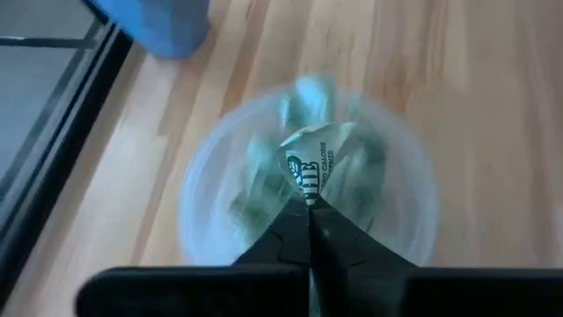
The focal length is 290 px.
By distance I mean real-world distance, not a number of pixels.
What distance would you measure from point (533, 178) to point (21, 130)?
2022 mm

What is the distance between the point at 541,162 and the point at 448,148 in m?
0.06

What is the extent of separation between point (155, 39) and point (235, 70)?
2.96 inches

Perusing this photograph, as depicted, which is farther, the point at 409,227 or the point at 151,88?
the point at 151,88

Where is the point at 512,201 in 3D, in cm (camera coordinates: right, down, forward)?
(14.7, 2.5, 18.1)

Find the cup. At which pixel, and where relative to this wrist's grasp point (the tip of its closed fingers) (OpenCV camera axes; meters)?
(167, 27), offset (-0.112, -0.137, 0.138)

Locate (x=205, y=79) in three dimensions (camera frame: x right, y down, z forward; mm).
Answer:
(-74, -77, 268)

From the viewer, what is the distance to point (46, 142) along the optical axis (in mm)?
247

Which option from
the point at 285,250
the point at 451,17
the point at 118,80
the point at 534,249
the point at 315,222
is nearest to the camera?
the point at 285,250

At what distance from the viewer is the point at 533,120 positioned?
0.654 ft

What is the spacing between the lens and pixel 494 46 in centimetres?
22.9

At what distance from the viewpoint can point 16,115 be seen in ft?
5.02

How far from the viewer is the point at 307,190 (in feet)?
0.36

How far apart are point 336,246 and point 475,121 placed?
0.20 m

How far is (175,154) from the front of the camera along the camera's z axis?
0.24 metres

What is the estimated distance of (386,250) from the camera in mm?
66

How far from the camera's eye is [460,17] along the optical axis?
24.7 centimetres

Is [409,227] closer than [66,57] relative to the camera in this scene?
Yes
